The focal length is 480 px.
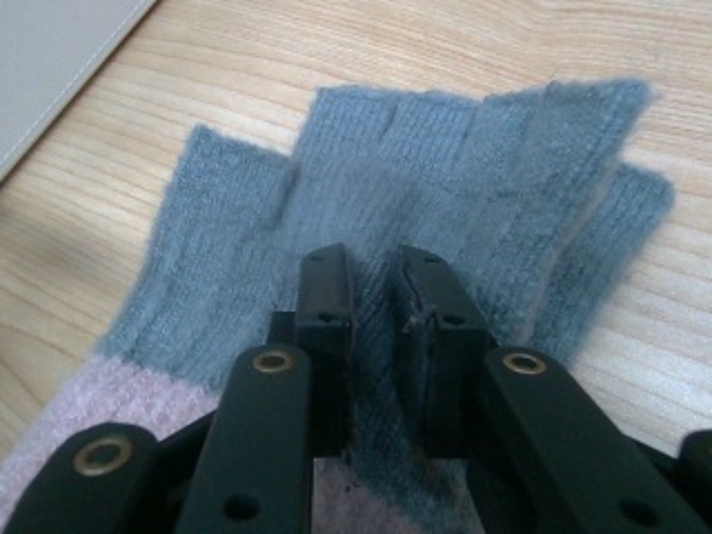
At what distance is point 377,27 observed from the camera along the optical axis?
0.17m

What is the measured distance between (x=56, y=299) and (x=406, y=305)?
0.369ft

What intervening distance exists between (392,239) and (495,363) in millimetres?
41

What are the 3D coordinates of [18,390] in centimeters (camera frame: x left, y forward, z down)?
(9.5, 12.8, 3.5)

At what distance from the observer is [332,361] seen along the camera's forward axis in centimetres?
7.5

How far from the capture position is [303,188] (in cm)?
11.8

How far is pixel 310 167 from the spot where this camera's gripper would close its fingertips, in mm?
36

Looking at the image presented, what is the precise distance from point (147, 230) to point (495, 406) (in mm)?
120

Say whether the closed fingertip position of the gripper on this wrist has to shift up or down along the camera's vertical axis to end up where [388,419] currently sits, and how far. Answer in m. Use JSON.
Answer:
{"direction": "down", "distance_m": 0.019}

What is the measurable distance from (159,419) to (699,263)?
133 mm

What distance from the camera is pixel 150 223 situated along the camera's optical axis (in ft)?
0.48

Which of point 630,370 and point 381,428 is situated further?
point 630,370

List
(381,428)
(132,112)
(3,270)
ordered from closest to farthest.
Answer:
(381,428) → (3,270) → (132,112)

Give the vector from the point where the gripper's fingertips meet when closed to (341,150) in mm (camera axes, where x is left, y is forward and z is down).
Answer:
(4, 8, -38)

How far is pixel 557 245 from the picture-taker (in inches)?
4.04

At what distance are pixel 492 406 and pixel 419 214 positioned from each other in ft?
0.18

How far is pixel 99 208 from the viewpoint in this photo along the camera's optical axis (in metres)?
0.15

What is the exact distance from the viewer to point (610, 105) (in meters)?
0.11

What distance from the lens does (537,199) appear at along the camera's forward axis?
103mm

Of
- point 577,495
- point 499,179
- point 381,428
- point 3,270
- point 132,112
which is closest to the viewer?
point 577,495

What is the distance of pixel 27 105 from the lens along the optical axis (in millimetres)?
159

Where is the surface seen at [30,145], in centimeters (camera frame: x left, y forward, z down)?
(11.7, 16.5, -4.4)

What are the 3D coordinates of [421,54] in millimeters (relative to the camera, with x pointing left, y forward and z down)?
(-22, 166, -72)

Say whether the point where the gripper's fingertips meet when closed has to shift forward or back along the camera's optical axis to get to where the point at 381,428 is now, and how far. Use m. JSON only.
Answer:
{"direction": "back", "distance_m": 0.024}

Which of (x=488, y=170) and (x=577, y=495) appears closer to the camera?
(x=577, y=495)

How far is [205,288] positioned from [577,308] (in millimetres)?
80

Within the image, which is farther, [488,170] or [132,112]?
[132,112]
